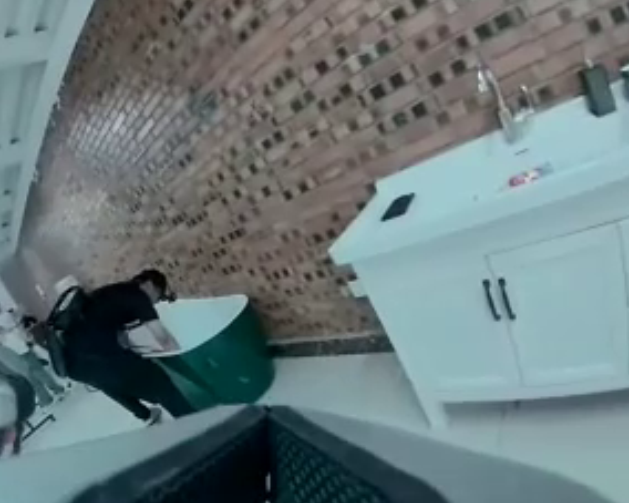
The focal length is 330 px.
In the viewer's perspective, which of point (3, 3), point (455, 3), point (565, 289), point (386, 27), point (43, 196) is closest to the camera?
point (565, 289)

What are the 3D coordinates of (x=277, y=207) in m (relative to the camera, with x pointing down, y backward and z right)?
(-0.210, -1.559, -0.171)

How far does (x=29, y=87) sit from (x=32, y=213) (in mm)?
1942

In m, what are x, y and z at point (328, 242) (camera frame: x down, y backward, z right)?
(-0.040, -1.526, 0.067)

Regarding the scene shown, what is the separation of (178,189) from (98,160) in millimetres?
881

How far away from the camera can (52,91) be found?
2009 mm

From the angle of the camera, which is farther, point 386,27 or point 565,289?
point 386,27

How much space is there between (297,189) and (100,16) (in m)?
1.585

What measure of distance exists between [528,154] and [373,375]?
114.0cm

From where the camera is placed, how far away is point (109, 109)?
1.784m

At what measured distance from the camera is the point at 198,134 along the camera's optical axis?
1.563m

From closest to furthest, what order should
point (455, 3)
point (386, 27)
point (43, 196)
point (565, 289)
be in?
point (565, 289) < point (455, 3) < point (386, 27) < point (43, 196)

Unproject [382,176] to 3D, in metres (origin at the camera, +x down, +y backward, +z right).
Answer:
(-0.286, -1.258, 0.261)

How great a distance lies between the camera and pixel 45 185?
110.13 inches

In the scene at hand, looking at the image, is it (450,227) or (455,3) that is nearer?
(450,227)

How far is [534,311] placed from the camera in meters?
0.748

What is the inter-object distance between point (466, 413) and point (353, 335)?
2.415 feet

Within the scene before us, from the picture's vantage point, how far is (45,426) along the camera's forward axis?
9.332 ft

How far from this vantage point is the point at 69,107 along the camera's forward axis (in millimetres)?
1975

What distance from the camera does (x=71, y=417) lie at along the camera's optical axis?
2753 millimetres

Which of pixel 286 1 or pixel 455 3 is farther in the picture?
pixel 286 1

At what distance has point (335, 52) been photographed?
1093 millimetres

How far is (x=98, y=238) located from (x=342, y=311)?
2355 mm
